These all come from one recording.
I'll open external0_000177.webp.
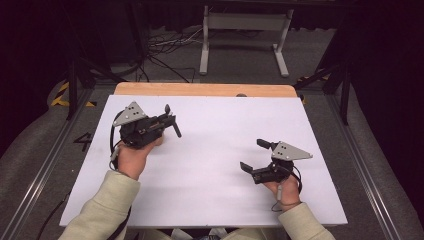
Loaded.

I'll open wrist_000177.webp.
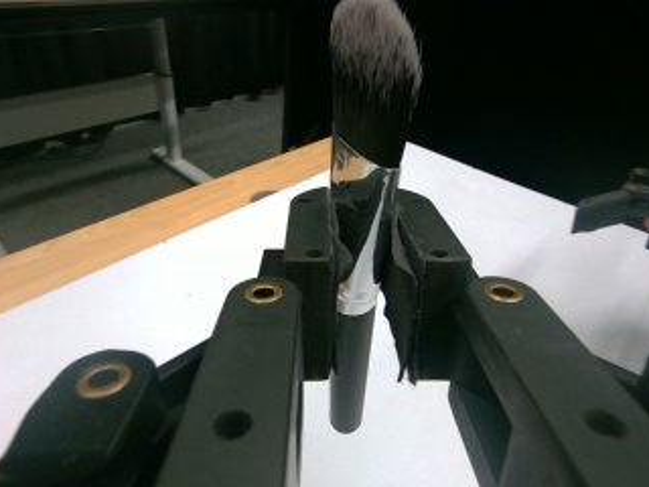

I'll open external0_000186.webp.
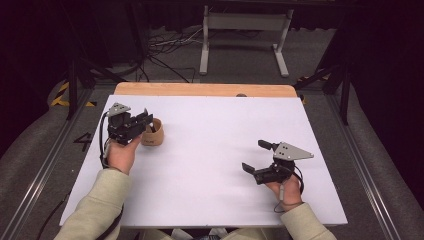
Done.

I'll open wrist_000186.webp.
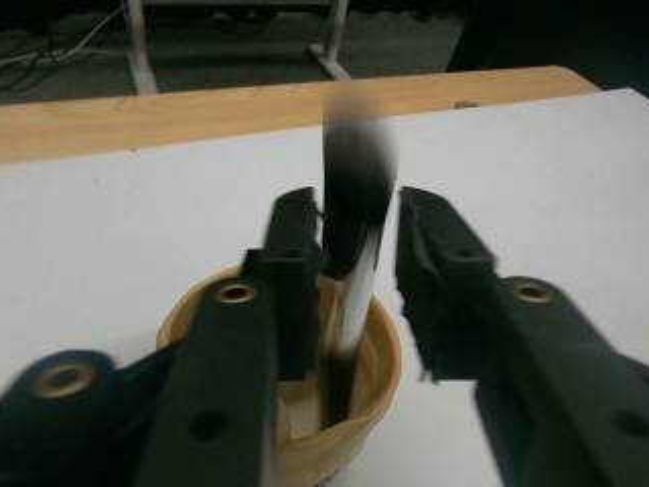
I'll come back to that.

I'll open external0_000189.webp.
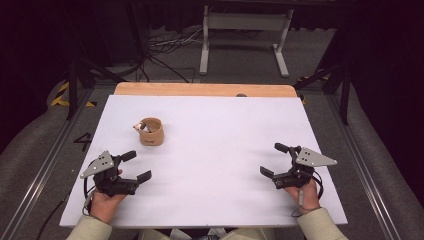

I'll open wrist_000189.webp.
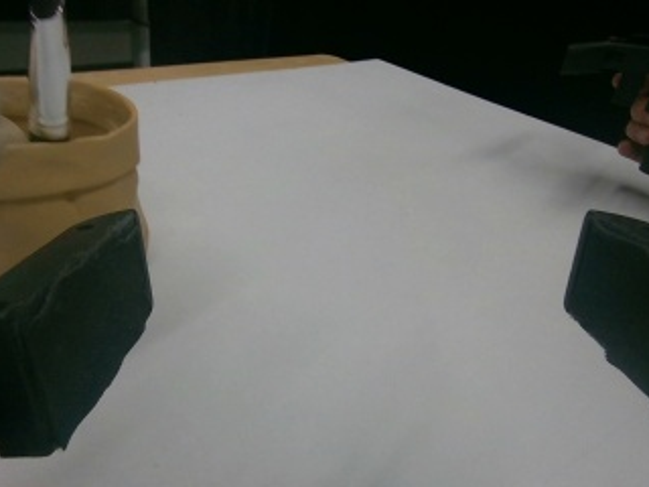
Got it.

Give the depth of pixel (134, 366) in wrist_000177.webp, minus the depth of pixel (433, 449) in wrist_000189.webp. -10.5 centimeters
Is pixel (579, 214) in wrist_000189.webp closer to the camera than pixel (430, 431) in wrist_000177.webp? no
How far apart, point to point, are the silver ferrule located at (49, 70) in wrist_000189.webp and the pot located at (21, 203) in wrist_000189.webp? 4.7 centimeters
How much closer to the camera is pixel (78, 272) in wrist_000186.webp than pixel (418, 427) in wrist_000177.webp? 5.3 centimeters
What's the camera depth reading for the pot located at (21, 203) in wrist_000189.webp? 14.9 centimeters
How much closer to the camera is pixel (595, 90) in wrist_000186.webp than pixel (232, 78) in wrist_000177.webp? 197.4 centimeters
